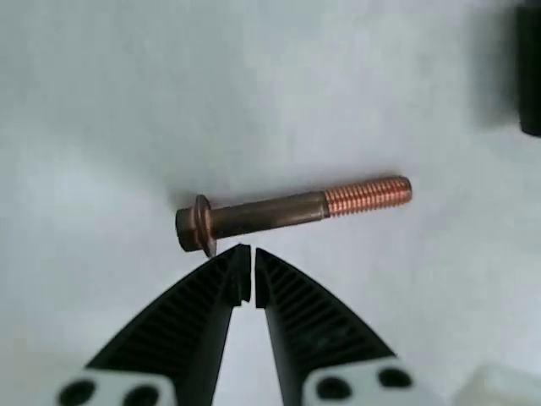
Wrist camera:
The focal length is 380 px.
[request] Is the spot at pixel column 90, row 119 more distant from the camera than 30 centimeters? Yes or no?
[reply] no
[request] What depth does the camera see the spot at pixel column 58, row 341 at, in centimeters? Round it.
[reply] 17
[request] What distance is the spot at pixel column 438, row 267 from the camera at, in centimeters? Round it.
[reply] 15
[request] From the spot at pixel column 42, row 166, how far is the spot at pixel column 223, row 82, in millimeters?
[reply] 71
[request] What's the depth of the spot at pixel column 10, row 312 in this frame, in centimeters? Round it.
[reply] 16
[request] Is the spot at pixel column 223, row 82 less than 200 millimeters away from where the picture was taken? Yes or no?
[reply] yes
